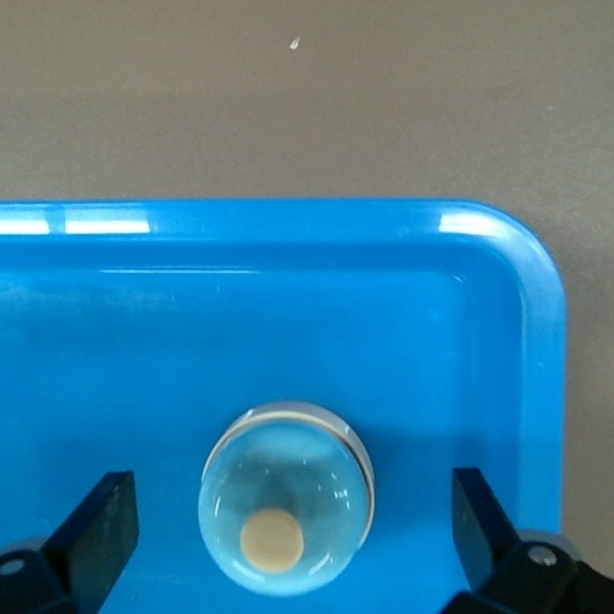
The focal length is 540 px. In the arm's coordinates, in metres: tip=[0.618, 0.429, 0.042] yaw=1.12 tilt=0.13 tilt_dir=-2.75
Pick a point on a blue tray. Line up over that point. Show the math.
Blue tray: pixel (71, 343)
Going straight down, the gripper lands at: (297, 468)
Error right in the image ≈ -0.093 m
Error up in the image ≈ 0.036 m
Image right, in the arm's axes = (cos(yaw), sin(yaw)) = (cos(1.12), sin(1.12)) = (0.436, 0.900)
Image up, in the arm's axes = (-sin(yaw), cos(yaw)) = (-0.900, 0.436)
Move = error right × image right + error up × image up = -0.093 × (0.436, 0.900) + 0.036 × (-0.900, 0.436) = (-0.073, -0.068) m
Target = tip + move = (0.618, 0.429) + (-0.073, -0.068) = (0.545, 0.361) m
Distance to move = √((-0.073)² + (-0.068)²) = 0.100 m
Lined up to begin with (within 0.02 m)? 0.100 ≥ 0.02, so no
